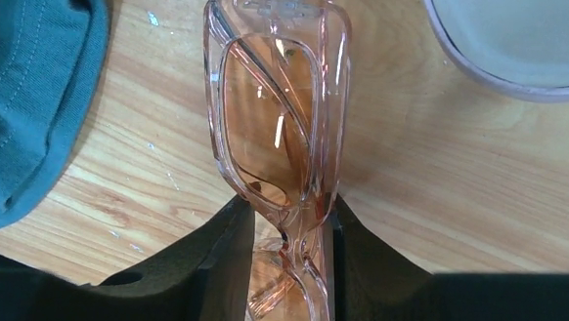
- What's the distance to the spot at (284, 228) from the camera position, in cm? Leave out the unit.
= 14.3
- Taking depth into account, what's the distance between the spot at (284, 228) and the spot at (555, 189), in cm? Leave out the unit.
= 9.1
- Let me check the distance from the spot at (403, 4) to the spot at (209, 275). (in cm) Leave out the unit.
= 8.7
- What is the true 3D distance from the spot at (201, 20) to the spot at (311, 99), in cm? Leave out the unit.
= 4.1
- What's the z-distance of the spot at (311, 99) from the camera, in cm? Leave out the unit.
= 12.7
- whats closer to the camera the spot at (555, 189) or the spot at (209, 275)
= spot at (209, 275)
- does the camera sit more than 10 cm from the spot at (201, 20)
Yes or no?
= yes
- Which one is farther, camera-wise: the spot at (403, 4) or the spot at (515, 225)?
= spot at (515, 225)
